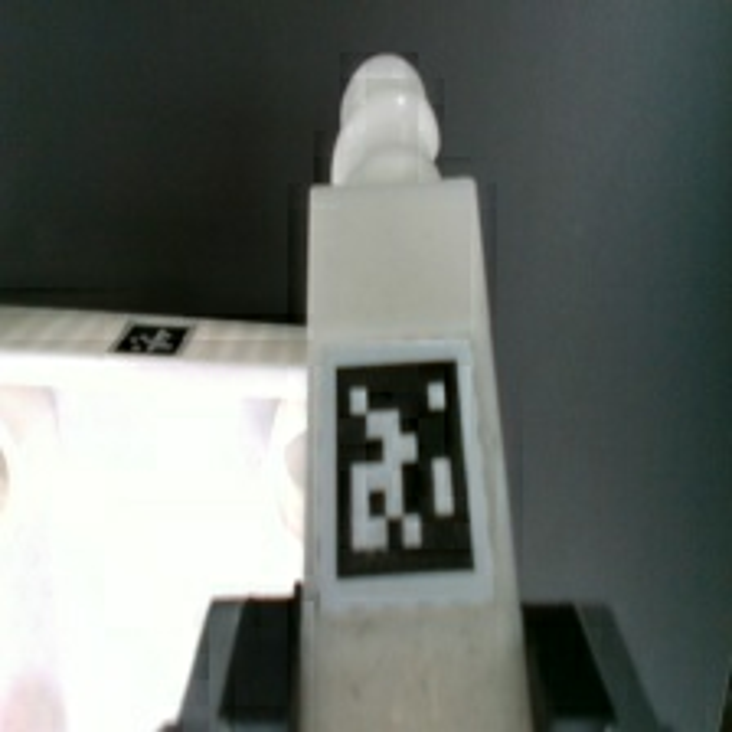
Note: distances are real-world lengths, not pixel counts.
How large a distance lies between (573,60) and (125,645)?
0.22 m

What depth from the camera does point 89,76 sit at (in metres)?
0.18

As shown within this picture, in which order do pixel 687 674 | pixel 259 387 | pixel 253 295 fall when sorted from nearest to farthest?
pixel 259 387 < pixel 253 295 < pixel 687 674

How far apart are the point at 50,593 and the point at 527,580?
0.654 feet

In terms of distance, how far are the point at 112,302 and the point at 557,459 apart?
0.18 metres

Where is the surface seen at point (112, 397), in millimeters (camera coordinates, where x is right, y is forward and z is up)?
(-99, 198, -8)

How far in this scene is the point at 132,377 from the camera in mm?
170

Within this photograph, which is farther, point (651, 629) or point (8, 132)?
point (651, 629)

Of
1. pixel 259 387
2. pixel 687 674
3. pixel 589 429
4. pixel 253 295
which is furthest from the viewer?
pixel 687 674

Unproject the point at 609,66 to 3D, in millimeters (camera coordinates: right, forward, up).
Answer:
(89, 195, 62)

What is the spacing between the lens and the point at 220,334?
0.617 ft

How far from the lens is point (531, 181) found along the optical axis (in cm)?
19.9

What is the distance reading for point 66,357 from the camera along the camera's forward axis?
16.8cm

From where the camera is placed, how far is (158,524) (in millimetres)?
209

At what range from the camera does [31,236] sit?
0.19 metres

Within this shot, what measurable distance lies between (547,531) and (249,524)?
0.417 feet

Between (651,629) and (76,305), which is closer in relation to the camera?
(76,305)

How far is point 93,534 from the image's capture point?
207 millimetres

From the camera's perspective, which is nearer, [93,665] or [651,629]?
[93,665]

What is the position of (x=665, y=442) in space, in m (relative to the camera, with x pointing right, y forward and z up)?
(0.127, 0.223, -0.020)

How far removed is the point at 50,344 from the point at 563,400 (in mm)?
192

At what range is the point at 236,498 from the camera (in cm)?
21.0

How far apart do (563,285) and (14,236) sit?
20.8 centimetres
